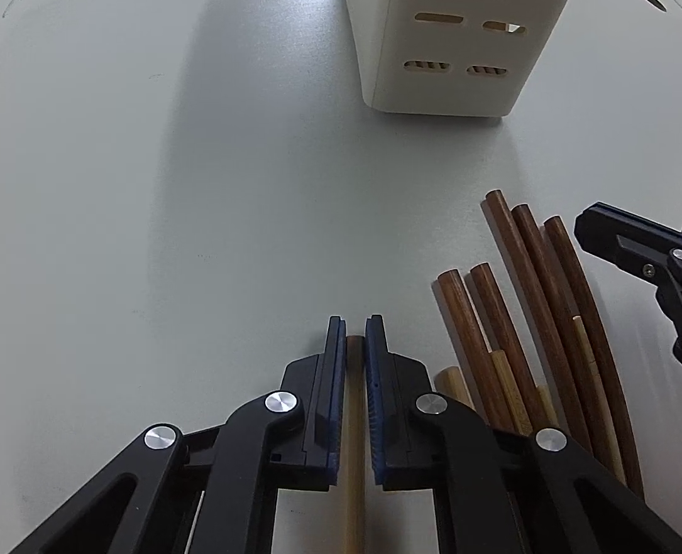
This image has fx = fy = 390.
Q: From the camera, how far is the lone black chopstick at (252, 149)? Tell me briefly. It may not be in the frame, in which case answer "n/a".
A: n/a
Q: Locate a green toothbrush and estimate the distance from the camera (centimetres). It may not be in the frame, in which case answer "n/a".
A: n/a
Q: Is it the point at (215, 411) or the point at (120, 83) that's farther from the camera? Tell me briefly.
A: The point at (120, 83) is deeper.
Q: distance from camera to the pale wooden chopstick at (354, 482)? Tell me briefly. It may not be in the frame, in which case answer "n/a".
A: I'd say 11.5 centimetres.
